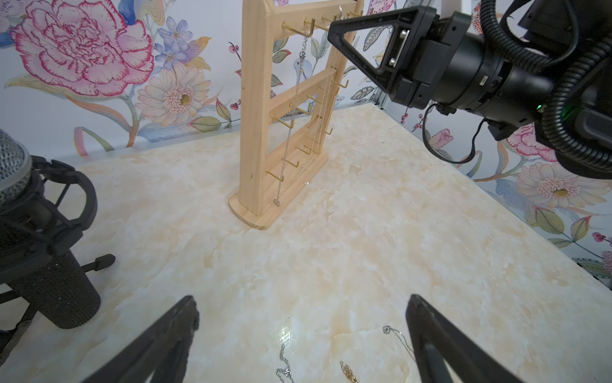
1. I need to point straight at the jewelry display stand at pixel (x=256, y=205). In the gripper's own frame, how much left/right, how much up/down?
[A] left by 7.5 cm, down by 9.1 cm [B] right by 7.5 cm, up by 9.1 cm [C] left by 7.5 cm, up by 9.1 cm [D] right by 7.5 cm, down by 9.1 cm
A
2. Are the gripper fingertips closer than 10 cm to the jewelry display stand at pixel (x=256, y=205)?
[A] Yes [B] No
B
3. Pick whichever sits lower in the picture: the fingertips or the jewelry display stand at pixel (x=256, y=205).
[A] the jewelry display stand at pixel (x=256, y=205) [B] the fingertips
B
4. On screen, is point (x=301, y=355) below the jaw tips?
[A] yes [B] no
A
